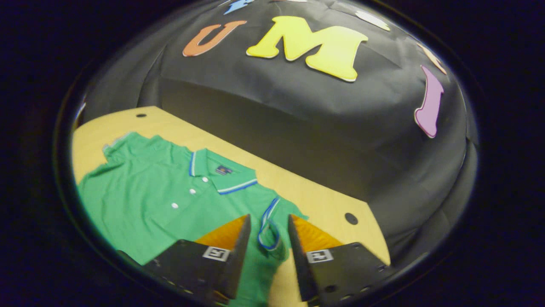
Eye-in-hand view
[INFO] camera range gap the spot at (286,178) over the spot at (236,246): 0.315 meters
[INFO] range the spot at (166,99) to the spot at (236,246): 0.693 meters
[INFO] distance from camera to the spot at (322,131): 0.350 meters
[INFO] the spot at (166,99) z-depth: 0.420 meters
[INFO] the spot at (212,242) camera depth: 0.080 meters
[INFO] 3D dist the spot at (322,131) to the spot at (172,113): 0.606 meters
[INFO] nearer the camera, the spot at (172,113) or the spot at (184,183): The spot at (184,183)
